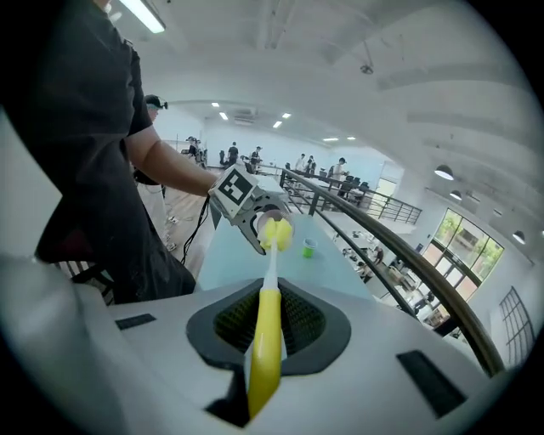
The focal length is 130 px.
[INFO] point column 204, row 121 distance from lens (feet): 14.6
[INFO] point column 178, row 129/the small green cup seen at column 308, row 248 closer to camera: small green cup seen at column 308, row 248
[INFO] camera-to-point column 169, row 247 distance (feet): 5.0
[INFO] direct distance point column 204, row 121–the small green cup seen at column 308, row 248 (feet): 21.4
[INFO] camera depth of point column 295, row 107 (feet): 6.8
